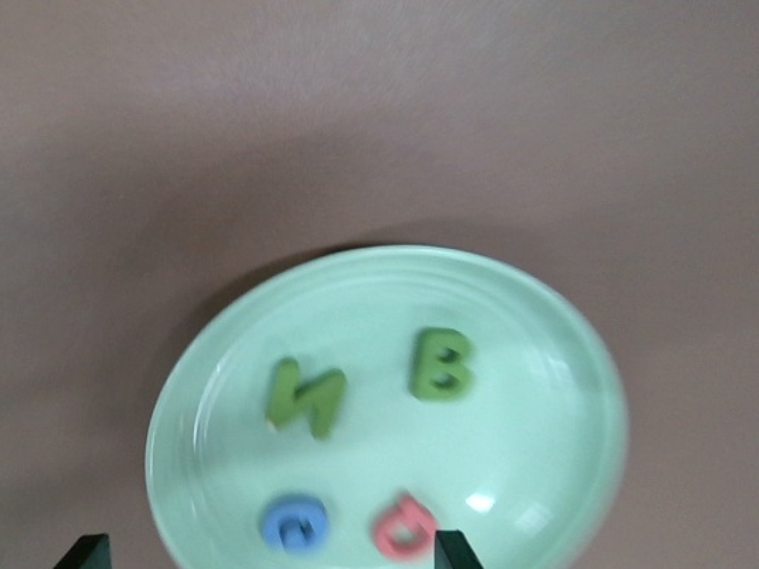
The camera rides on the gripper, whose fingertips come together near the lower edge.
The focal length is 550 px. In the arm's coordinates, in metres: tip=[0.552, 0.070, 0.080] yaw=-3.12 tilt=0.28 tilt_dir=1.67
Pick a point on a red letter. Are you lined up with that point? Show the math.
Red letter: pixel (405, 524)
Where the gripper would land: (277, 412)
Gap right in the image ≈ 0.059 m
Gap up in the image ≈ -0.063 m
Image right, in the arm's axes = (cos(yaw), sin(yaw)) = (cos(-3.12), sin(-3.12)) = (-1.000, -0.022)
Image up, in the arm's axes = (-sin(yaw), cos(yaw)) = (0.022, -1.000)
Move = gap right × image right + gap up × image up = 0.059 × (-1.000, -0.022) + (-0.063) × (0.022, -1.000) = (-0.060, 0.062) m
Goal = tip + move = (0.552, 0.070) + (-0.060, 0.062) = (0.492, 0.132) m
Length of the move = √((-0.060)² + 0.062²) = 0.086 m
Lined up (within 0.02 m)? 0.086 ≥ 0.02, so no
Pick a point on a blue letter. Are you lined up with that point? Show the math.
Blue letter: pixel (296, 521)
Where the gripper would land: (277, 412)
Gap right in the image ≈ 0.007 m
Gap up in the image ≈ -0.061 m
Image right, in the arm's axes = (cos(yaw), sin(yaw)) = (cos(-3.12), sin(-3.12)) = (-1.000, -0.022)
Image up, in the arm's axes = (-sin(yaw), cos(yaw)) = (0.022, -1.000)
Move = gap right × image right + gap up × image up = 0.007 × (-1.000, -0.022) + (-0.061) × (0.022, -1.000) = (-0.008, 0.061) m
Goal = tip + move = (0.552, 0.070) + (-0.008, 0.061) = (0.544, 0.131) m
Length of the move = √((-0.008)² + 0.061²) = 0.062 m
Lined up (within 0.02 m)? 0.062 ≥ 0.02, so no
